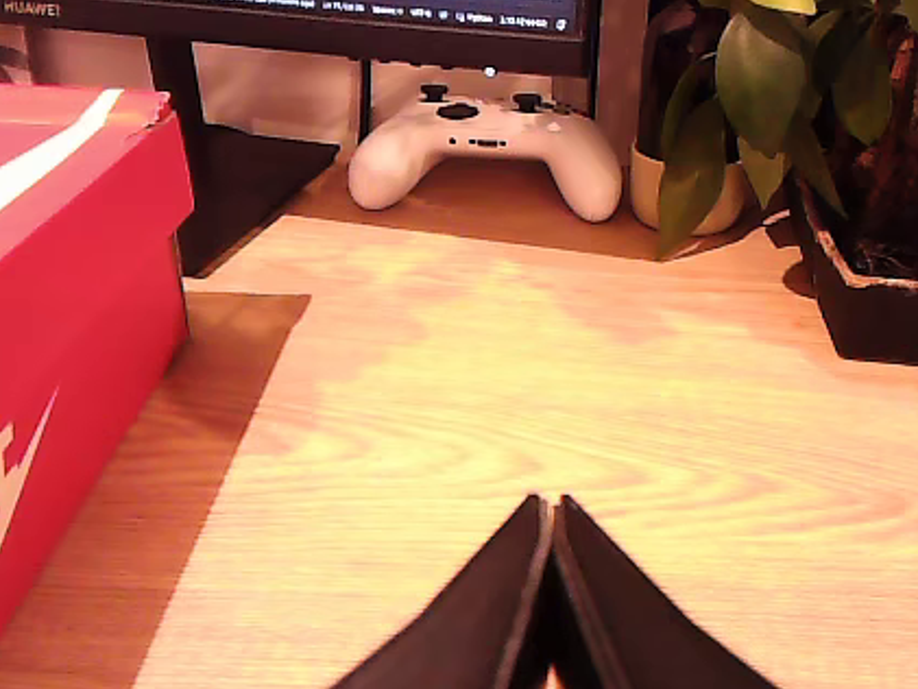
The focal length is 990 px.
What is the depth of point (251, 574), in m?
0.321
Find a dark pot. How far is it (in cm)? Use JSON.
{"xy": [882, 319], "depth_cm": 42.8}
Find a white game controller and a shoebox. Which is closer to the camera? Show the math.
White game controller: at (437, 129), depth ~ 57.7 cm
Shoebox: at (5, 315), depth ~ 27.7 cm
Depths: 27.7 < 57.7
Closer: shoebox
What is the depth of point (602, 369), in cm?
43.2
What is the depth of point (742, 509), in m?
0.354
